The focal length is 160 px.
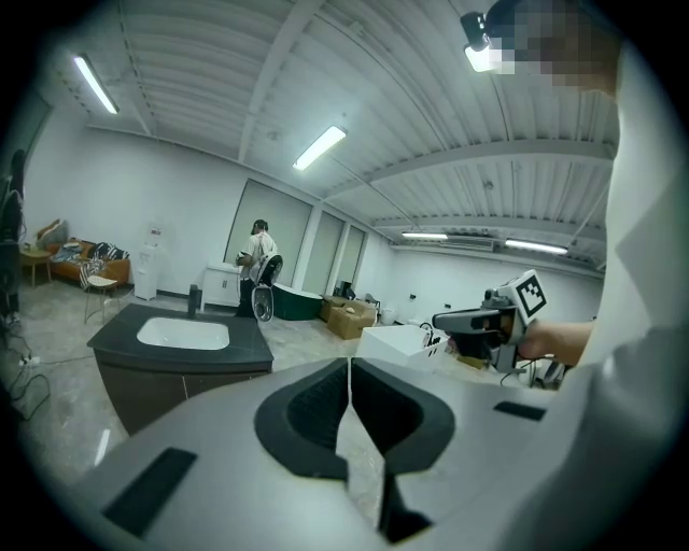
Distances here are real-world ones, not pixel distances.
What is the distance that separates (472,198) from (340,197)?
2.573 m

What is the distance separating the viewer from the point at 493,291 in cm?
22.3

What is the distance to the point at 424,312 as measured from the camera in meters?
4.393

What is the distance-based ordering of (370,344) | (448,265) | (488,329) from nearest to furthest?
(488,329) → (370,344) → (448,265)

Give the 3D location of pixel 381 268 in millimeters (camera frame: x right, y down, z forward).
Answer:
(1085, -263, 5189)

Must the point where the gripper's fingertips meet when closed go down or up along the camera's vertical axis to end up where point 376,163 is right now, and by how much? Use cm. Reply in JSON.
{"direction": "up", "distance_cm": 171.8}

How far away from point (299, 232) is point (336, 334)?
2314 mm

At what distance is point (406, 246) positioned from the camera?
4809 mm

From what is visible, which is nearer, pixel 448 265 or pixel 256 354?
pixel 256 354

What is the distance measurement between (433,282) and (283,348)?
412.9 centimetres

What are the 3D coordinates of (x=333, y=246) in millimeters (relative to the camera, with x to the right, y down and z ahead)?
(-382, -758, 4086)

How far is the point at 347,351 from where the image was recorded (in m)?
2.463

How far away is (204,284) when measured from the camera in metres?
2.057

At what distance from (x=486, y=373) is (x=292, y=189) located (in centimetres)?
564.6

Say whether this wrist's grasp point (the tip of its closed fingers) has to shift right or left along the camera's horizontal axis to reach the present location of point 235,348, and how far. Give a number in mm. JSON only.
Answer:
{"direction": "left", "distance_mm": 533}

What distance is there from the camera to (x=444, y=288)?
4099 millimetres

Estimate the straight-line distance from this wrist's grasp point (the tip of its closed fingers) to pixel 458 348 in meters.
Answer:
0.225

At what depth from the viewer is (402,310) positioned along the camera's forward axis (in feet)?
16.090

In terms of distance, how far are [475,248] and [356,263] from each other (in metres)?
3.107

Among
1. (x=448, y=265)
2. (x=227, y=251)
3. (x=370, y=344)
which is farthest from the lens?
(x=448, y=265)

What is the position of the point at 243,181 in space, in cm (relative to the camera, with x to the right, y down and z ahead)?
(-199.5, -182.8, 253.1)

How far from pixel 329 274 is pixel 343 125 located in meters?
3.223

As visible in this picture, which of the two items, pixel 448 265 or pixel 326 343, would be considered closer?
pixel 326 343

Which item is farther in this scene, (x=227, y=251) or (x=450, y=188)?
(x=227, y=251)

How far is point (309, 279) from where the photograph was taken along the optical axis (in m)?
3.844

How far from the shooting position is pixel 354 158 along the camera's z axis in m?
2.086

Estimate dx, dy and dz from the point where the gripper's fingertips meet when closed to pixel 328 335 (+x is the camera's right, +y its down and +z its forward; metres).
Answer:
(-0.364, 1.032, 2.777)
